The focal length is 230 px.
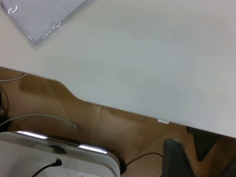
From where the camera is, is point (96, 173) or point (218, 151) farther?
point (218, 151)

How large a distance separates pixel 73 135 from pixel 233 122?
764 millimetres

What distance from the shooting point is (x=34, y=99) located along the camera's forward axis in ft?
3.52

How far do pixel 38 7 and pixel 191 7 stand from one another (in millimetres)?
287

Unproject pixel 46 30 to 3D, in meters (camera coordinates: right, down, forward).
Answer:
(-0.134, -0.109, 0.443)

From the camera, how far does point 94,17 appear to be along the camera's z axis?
17.42 inches

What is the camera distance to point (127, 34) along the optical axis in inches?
17.24

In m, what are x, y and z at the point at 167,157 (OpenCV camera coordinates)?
(0.021, 0.030, 0.100)

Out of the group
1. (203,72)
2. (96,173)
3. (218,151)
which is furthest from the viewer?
(218,151)

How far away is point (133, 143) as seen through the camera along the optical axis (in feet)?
3.36

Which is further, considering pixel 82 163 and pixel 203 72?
pixel 82 163

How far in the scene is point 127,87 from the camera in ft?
1.41

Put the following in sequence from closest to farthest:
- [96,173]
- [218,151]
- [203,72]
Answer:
[203,72]
[96,173]
[218,151]

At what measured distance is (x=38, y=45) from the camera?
0.44 metres

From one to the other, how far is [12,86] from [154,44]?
0.85 meters

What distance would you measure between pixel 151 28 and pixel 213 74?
141mm

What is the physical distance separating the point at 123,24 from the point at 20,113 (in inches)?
32.00

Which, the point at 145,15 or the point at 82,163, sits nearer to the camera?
the point at 145,15

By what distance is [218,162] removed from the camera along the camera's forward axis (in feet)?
3.24

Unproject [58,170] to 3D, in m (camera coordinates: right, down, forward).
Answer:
(-0.165, 0.228, 0.654)

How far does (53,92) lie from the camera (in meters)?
1.07

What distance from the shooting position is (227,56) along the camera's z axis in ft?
1.41

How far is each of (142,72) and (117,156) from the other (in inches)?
26.88
